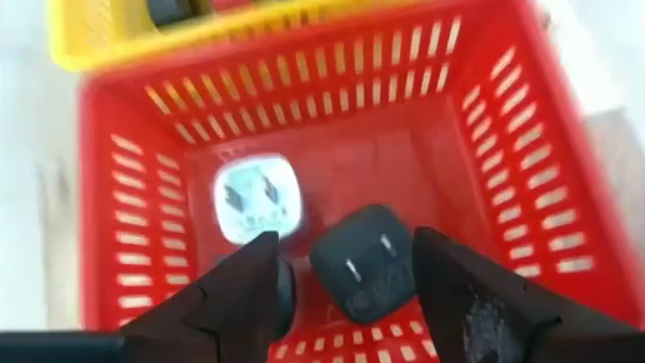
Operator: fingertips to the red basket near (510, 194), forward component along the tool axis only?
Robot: 0.042 metres
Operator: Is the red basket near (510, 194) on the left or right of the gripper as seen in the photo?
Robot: Right
